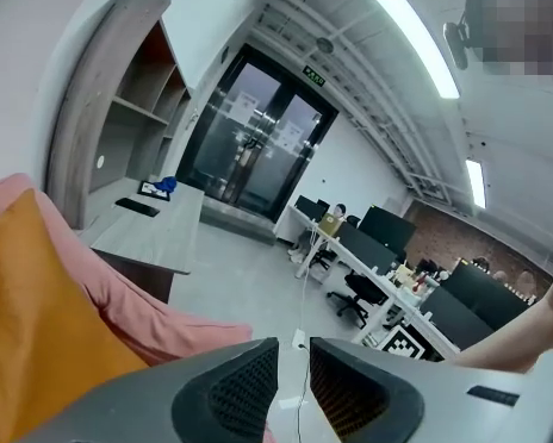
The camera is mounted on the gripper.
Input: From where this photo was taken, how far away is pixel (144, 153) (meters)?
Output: 0.847 m
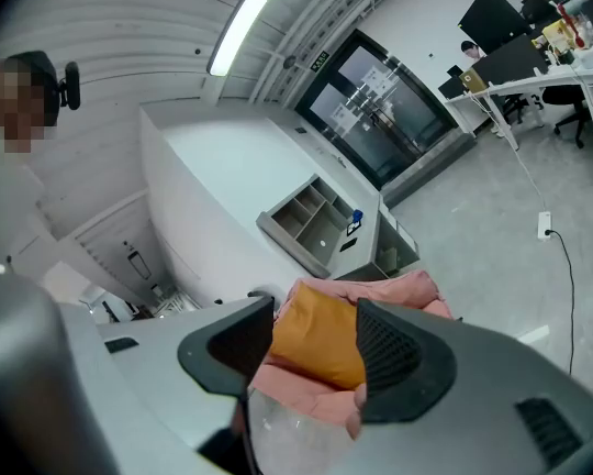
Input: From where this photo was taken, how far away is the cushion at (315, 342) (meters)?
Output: 0.632 m
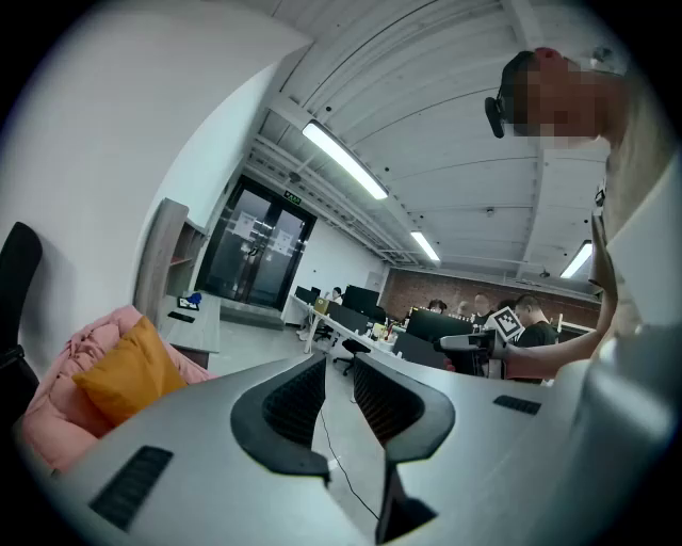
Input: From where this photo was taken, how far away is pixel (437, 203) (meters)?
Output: 2.142 m
